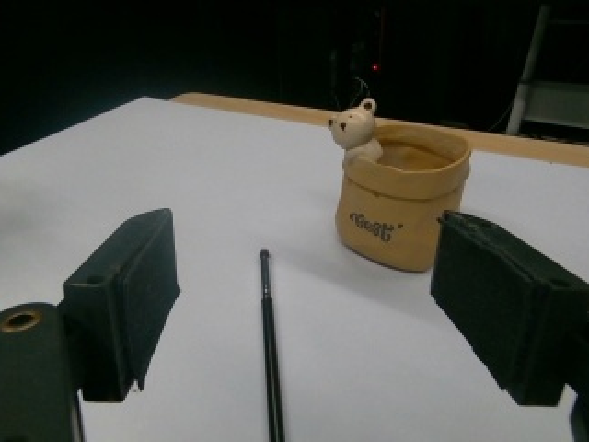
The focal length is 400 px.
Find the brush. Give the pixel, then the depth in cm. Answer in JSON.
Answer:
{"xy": [269, 339], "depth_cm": 23.3}

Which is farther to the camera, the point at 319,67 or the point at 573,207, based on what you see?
the point at 319,67

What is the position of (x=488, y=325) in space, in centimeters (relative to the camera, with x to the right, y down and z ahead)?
(3.8, 2.1, 8.2)

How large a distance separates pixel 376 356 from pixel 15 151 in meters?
0.543

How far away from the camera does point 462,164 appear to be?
0.780ft

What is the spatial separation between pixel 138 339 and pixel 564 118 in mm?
1755

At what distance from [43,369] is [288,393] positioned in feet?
0.572

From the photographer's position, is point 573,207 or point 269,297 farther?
point 573,207

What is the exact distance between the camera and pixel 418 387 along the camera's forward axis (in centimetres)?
20.7

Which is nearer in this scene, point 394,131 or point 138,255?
point 138,255

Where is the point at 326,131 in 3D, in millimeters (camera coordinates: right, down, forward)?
(38, -108, 489)

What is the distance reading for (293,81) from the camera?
5.264 feet

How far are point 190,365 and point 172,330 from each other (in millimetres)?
32

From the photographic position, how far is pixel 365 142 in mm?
250

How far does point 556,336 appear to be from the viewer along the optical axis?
0.071m

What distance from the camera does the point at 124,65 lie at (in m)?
0.930

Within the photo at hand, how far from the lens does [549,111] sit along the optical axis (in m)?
1.490

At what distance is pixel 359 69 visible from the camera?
2.017 metres
